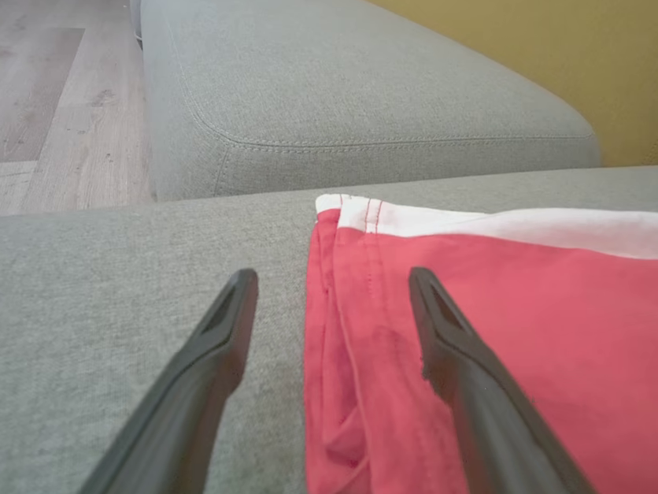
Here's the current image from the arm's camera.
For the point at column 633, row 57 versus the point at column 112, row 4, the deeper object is the point at column 112, row 4.
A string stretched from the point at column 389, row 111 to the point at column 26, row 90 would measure 123.8 cm.
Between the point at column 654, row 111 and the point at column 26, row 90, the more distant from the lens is the point at column 26, row 90.
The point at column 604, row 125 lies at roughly 55.9 cm from the camera.
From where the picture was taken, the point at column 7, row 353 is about 11.0 cm away.
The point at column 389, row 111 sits 39.9 cm from the camera.
